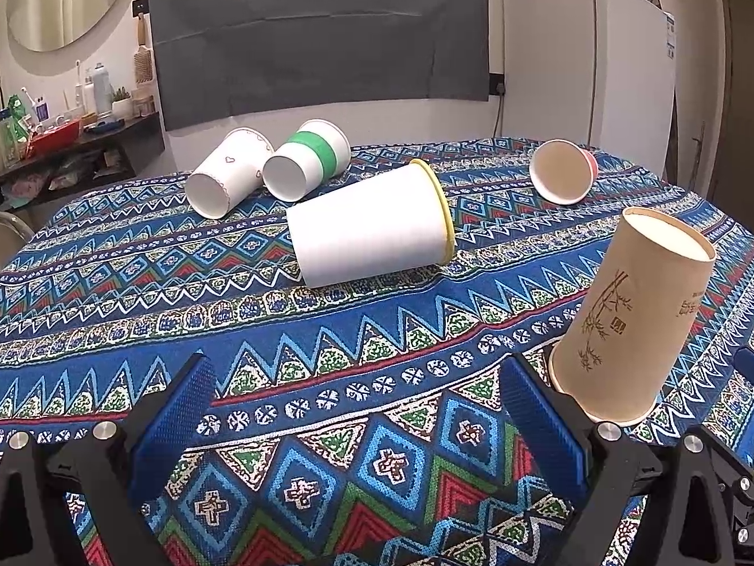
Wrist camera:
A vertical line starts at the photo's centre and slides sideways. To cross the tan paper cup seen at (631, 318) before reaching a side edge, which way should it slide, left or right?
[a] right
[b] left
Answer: [a] right
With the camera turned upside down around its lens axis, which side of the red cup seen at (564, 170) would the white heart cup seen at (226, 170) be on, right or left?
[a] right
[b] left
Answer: [a] right
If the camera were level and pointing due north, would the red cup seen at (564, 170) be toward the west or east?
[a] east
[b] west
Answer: [a] east
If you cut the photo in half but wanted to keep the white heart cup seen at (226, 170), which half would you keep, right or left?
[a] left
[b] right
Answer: [a] left
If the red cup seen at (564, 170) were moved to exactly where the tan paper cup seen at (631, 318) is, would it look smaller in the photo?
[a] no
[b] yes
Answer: [a] no
